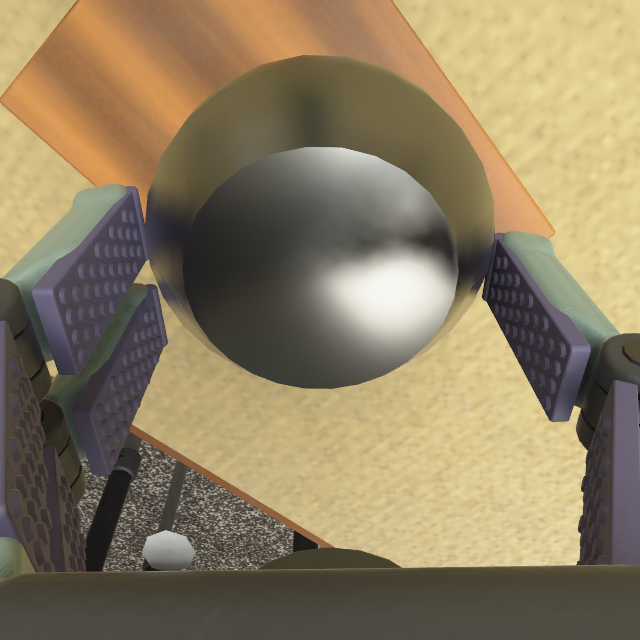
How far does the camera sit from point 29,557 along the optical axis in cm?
6.1

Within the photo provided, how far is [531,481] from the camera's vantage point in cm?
35.1

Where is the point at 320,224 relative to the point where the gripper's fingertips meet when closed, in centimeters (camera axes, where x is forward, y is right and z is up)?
(-1.9, 0.0, 1.3)

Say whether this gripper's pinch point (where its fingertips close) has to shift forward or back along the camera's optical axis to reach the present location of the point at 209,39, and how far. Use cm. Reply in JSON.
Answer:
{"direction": "forward", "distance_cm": 8.1}

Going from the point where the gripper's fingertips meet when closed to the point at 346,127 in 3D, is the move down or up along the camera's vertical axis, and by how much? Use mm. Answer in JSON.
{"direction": "up", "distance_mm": 31}

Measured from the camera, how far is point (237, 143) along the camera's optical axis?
11.3cm

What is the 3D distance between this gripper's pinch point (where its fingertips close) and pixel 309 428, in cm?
20.5

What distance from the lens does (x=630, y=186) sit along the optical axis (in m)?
0.247

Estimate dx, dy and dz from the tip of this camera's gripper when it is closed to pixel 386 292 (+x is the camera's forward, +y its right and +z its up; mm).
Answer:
(-11, 14, 0)

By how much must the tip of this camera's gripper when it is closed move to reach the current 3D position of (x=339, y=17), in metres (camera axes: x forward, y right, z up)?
(0.077, 0.007, 0.105)

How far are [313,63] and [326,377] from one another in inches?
2.75

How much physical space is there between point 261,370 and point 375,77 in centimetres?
7.0

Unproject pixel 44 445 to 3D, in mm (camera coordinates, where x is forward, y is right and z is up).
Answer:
(99, -48, -22)

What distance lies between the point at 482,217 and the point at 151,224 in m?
0.075

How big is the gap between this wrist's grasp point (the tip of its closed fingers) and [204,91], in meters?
0.132

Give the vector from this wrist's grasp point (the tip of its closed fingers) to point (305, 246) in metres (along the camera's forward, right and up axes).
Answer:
(-0.017, -0.003, 0.009)

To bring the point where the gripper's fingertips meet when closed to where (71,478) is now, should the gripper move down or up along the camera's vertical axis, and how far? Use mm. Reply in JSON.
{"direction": "down", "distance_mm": 36}

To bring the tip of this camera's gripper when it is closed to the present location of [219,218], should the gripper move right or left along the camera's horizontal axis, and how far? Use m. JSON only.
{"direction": "left", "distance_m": 0.021}

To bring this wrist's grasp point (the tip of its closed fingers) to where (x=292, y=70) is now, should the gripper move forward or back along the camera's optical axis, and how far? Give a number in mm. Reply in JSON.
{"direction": "back", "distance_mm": 18}

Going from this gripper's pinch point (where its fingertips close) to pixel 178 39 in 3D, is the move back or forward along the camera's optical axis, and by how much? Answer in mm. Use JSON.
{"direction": "forward", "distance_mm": 81}
